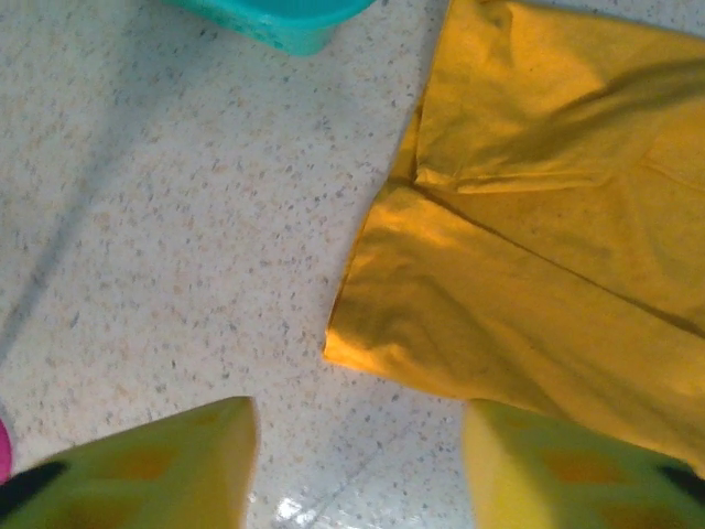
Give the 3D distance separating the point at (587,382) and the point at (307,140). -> I get 0.201 metres.
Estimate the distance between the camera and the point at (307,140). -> Maybe 0.232 metres.
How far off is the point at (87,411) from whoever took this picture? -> Roughly 0.227 metres from the viewpoint.
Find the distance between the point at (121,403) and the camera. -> 0.227 metres or so.
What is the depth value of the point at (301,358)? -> Looks like 0.230 metres.
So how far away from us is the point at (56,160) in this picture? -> It's 0.229 metres away.
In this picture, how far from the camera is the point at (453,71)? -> Approximately 0.223 metres.
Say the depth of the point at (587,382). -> It's 0.231 metres away.
